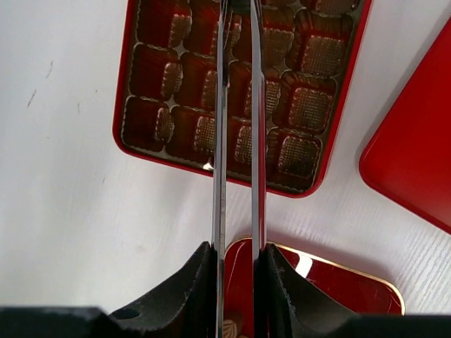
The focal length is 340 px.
Which direction, left or right, would a camera pan that heads away from the glossy red tray located at (444, 152)?

Left.

If this photo were flipped horizontally, which side would the glossy red tray located at (444, 152) be on, right or left?

Left.

